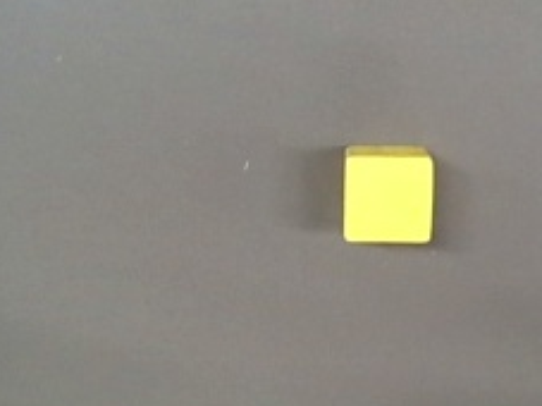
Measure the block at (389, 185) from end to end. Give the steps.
Physical span ≈ 5.6 cm
Endpoints: (389, 146), (389, 244)
Span in pixels = 244 - 146 = 98 px
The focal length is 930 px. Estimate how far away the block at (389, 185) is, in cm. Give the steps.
Depth = focal length * physical span / span in pixels = 930 * 5.6 / 98 = 53.1 cm
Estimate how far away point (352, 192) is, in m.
0.519
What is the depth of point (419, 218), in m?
0.520
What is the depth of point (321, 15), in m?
0.557
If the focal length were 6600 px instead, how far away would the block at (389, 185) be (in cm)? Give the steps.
Depth = focal length * physical span / span in pixels = 6600 * 5.6 / 98 = 377.1 cm
